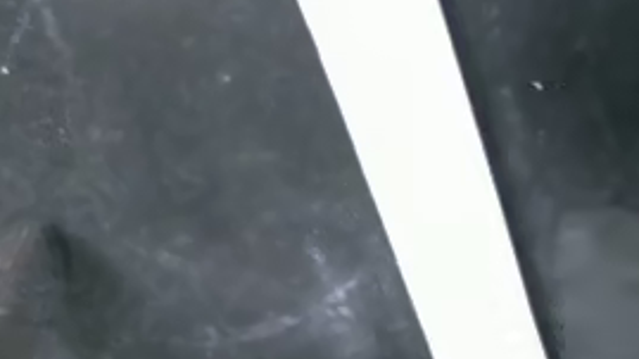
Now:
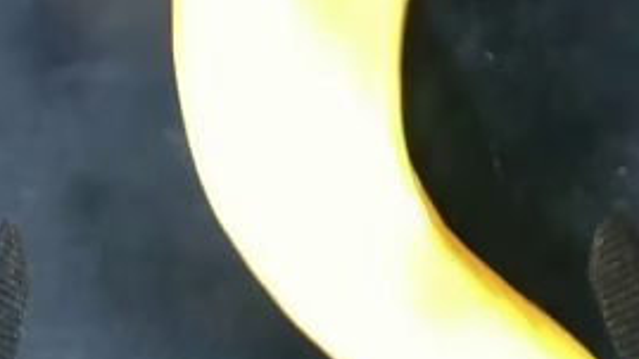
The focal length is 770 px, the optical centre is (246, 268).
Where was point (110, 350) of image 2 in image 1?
out of view
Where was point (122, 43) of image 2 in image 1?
out of view
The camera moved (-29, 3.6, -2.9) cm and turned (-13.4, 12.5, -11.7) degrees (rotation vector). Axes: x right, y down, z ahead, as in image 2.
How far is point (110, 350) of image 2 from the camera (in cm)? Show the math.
Match in image 1: out of view, so can't triangulate
Estimated depth ≈ 18.3 cm
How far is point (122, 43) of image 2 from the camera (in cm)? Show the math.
Match in image 1: out of view, so can't triangulate
Estimated depth ≈ 13.5 cm
